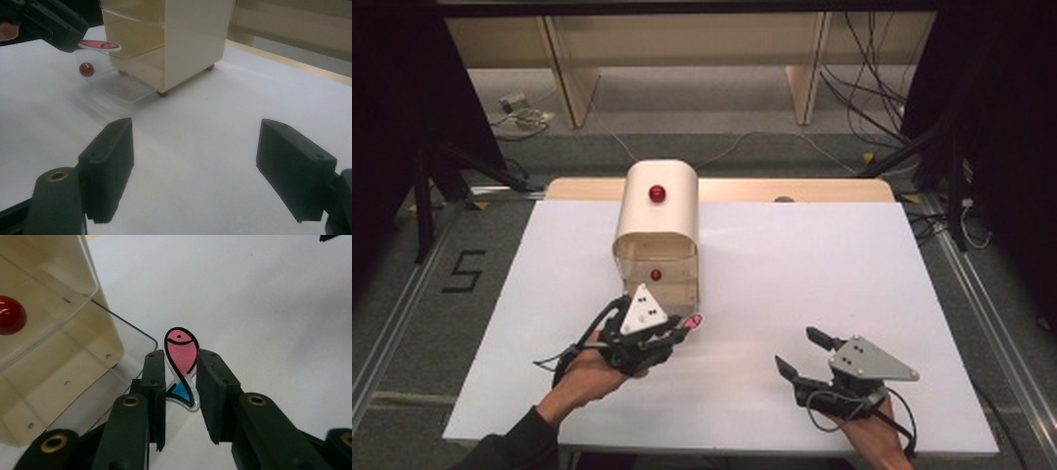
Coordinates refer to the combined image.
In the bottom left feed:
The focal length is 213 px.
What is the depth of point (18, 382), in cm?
21.6
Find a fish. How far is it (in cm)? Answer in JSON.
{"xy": [181, 363], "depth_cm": 9.5}
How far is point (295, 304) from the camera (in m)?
0.270
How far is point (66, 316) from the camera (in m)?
0.137
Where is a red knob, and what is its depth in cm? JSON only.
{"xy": [2, 314], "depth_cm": 9.0}
